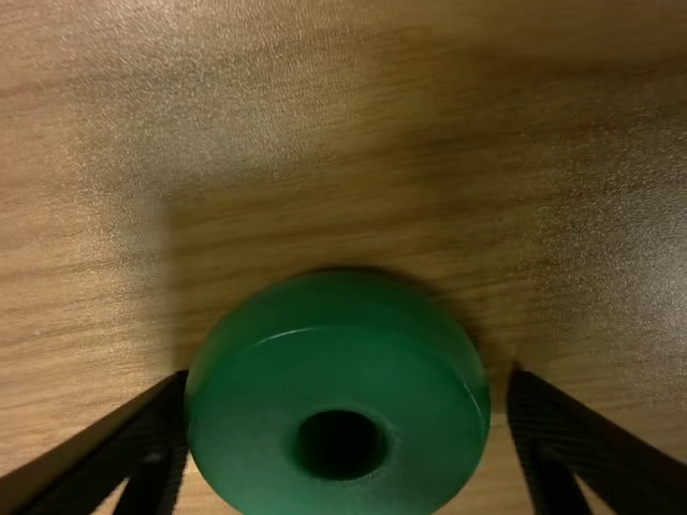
The camera sees pixel (542, 278) at a depth of 3.2in.
Pixel (73, 85) and pixel (297, 396) sit about 2.4in from each other.
Along the camera's viewing axis, pixel (297, 396) is 2.6in out.
The camera is separated from pixel (522, 127) by 2.7in.
The distance separating pixel (281, 338) and pixel (542, 278) is roughly 2.0in.
The Euclidean distance from pixel (202, 197) to pixel (522, 127) measures 2.2in.
The picture puts pixel (73, 85) at a depth of 2.5in.
The camera sees pixel (281, 338) at a depth of 2.5in.
